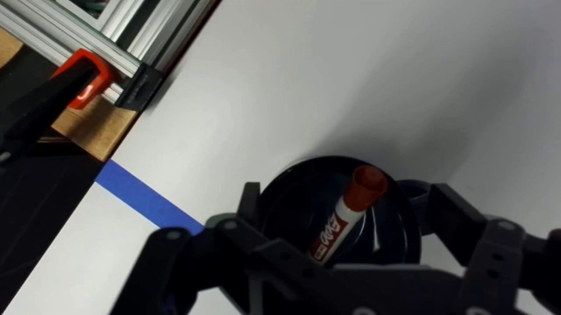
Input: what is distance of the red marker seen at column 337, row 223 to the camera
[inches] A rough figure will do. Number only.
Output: 7
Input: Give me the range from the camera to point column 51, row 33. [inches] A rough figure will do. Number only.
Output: 9
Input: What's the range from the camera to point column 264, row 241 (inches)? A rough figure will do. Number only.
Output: 4
